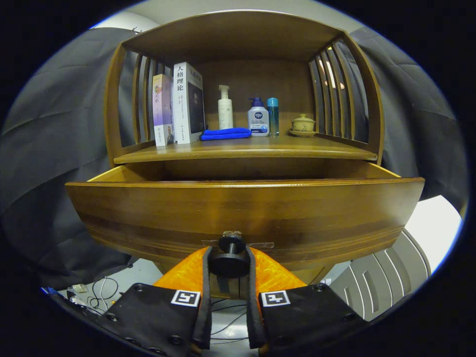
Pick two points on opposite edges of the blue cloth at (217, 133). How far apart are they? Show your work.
Physical size ~ 13.4 cm
Edges: (200, 135), (250, 132)
Apparent size = sqrt((250 - 200)**2 + (135 - 132)**2) = 50 px
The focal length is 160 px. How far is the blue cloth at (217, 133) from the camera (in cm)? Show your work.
Depth = focal length * physical size / apparent size = 160 * 13.4 / 50 = 42.9 cm
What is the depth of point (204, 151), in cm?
25.7
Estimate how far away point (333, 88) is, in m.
0.316
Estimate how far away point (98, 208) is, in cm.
16.4
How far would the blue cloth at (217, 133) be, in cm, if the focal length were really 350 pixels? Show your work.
Depth = focal length * physical size / apparent size = 350 * 13.4 / 50 = 93.8 cm
